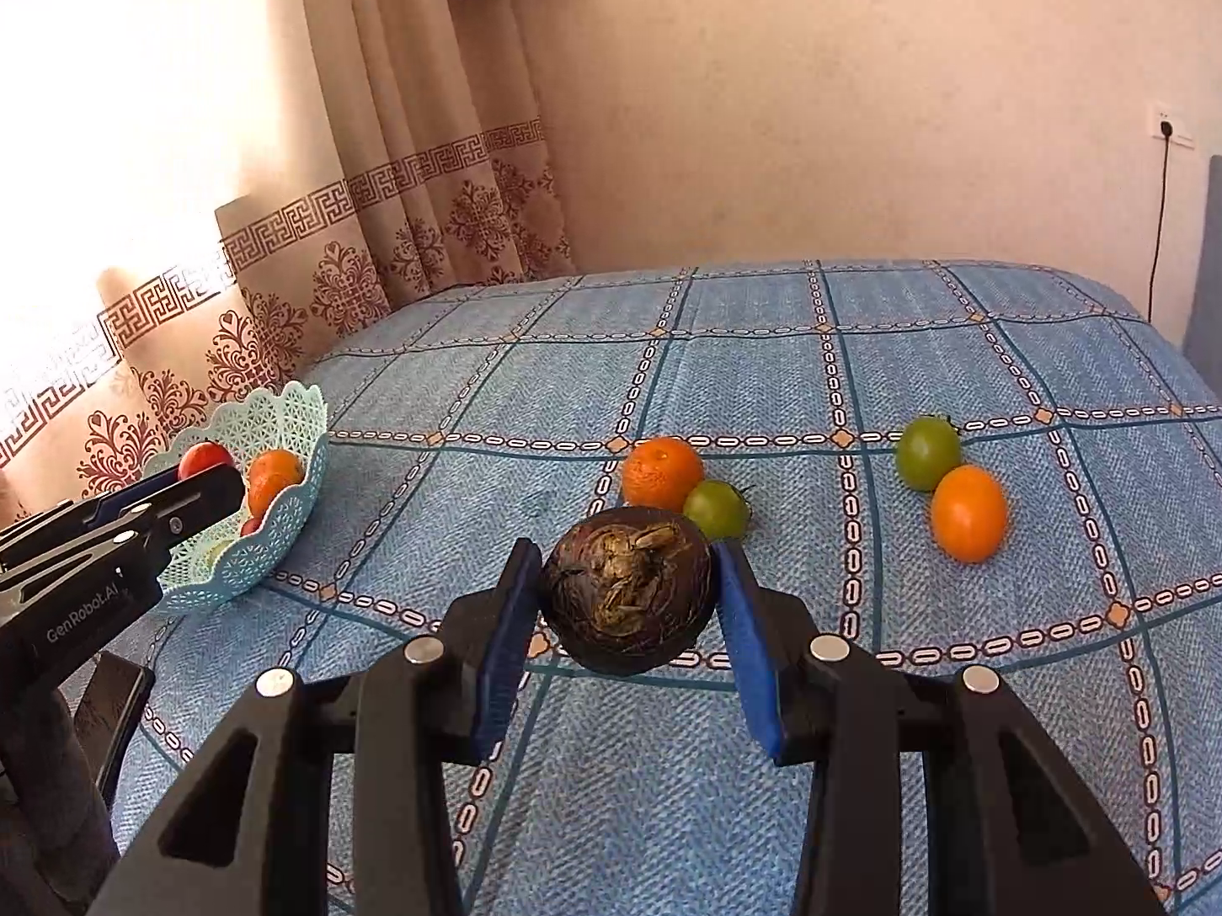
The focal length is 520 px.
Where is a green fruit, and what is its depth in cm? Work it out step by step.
Location: (716, 509)
Opposite edges: (695, 486), (744, 536)
Apparent size = √((744 − 695)² + (536 − 486)²) = 70 px
Real size ≈ 3.1 cm
Distance from the camera = focal length × real size ÷ apparent size = 520 × 3.1 ÷ 70 = 23.0 cm
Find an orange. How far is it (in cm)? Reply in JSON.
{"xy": [660, 469], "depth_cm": 23.4}
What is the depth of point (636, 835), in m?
0.130
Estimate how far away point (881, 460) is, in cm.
24.5
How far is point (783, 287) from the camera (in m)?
0.436
